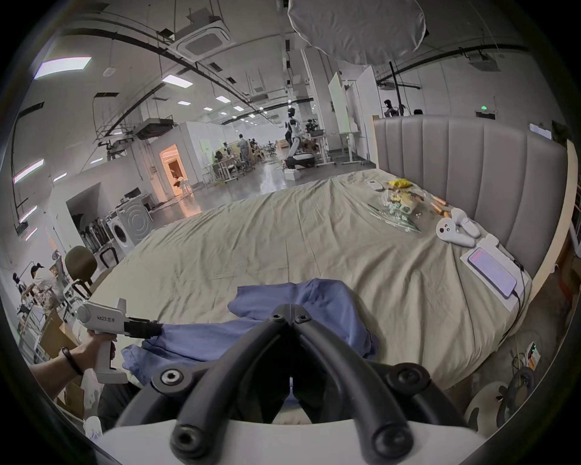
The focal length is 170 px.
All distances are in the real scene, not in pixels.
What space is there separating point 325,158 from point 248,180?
85.20 inches

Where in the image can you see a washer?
(125, 229)

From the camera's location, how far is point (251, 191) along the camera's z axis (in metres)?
3.46

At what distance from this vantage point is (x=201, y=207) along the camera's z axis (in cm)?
354.4

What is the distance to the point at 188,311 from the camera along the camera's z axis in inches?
14.99

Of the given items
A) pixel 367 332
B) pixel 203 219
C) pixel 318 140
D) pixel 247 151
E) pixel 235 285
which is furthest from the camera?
pixel 247 151

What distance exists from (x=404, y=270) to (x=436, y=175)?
0.49 m

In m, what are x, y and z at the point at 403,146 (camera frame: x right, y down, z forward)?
(0.573, -0.437, 0.680)

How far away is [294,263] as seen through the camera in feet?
1.52

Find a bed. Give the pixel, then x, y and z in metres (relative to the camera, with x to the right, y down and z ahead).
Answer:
(283, 238), at (-0.026, 0.021, 0.587)

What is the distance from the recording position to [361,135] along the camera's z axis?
10.277ft

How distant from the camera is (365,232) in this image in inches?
19.75

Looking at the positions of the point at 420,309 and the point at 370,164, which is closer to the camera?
the point at 420,309

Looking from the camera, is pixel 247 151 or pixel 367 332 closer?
pixel 367 332

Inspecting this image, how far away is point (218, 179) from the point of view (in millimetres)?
6123

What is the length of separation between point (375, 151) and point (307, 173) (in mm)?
2551

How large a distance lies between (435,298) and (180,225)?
4.420 feet

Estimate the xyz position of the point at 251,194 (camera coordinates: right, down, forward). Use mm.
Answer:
(-754, -750, 3246)

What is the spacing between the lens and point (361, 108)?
8.398ft
